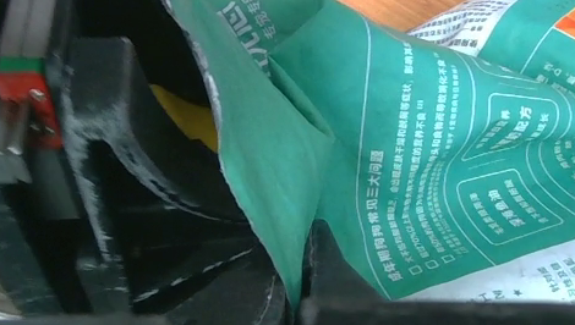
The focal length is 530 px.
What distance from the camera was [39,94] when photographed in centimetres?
9.3

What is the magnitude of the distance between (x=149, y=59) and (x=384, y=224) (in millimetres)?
84

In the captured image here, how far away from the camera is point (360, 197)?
6.38 inches

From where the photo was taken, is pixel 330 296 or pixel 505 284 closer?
pixel 330 296

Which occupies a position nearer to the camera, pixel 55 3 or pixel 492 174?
pixel 55 3

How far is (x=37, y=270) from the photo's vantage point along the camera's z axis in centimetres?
11.6

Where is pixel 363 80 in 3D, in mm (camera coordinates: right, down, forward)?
(23, -25, 157)

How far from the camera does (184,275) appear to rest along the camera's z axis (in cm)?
14.3

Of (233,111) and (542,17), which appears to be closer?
(233,111)

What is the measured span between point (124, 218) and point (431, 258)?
91 millimetres

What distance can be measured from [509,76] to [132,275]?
131mm

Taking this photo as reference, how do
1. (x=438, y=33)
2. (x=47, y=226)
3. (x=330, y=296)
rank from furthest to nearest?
1. (x=438, y=33)
2. (x=47, y=226)
3. (x=330, y=296)

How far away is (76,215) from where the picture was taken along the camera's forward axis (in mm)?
110

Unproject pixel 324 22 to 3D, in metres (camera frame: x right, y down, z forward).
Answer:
(0.011, -0.041, 0.155)

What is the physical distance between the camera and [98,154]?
0.097 m

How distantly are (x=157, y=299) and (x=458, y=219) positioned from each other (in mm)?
95

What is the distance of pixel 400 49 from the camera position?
0.157 m

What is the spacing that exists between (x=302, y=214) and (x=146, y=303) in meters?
0.056

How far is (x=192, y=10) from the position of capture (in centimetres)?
13.3

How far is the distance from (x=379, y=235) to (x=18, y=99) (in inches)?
4.16

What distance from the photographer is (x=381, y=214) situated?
0.538 ft

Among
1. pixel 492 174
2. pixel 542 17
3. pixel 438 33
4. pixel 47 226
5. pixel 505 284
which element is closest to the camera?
pixel 47 226

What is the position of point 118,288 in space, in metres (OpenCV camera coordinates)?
(-0.041, 0.031, 0.131)
